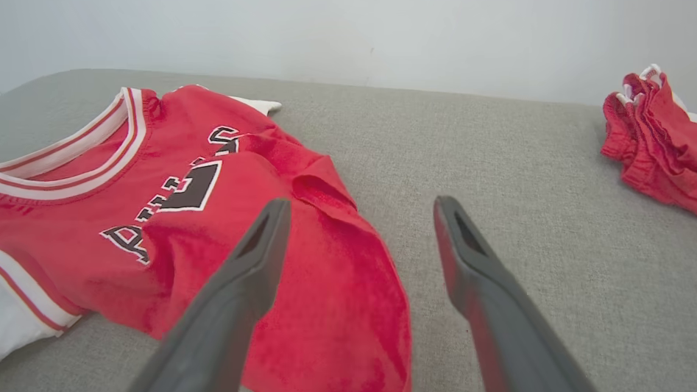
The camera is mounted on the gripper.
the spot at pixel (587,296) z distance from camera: 23cm
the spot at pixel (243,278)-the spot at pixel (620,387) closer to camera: The spot at pixel (243,278)
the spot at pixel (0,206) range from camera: 31cm
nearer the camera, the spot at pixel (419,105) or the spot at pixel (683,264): The spot at pixel (683,264)
